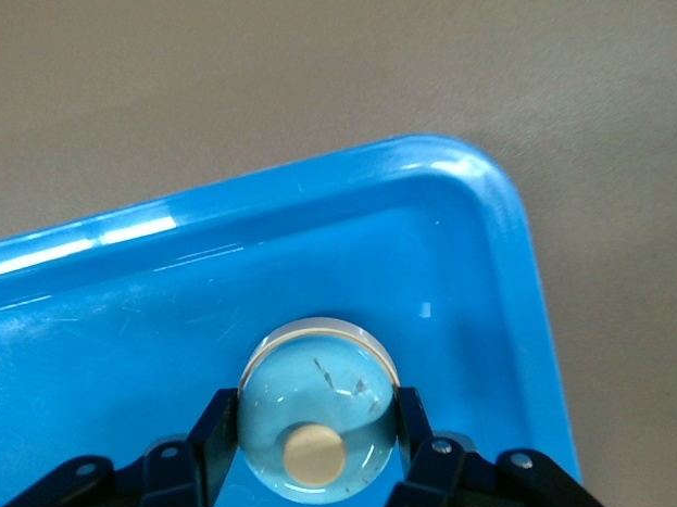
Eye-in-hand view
depth of the tray at column 472, row 242
1: 0.155 metres
2: 0.310 metres
3: 0.619 metres
1
Which has the larger distance to the camera, the surface at column 593, row 431 or the bell at column 317, row 409?
1: the surface at column 593, row 431
2: the bell at column 317, row 409
1
What's the depth of the surface at column 386, row 282 in this frame?
1: 0.176 metres
2: 0.070 metres
3: 0.279 metres
4: 0.111 metres
1
Work out how far the surface at column 384, row 277 is from the camera's viewpoint.
1: 0.175 metres
2: 0.379 metres
1
Find the depth of the surface at column 203, row 36.
1: 0.353 metres
2: 0.502 metres
3: 0.248 metres
4: 0.174 metres
4
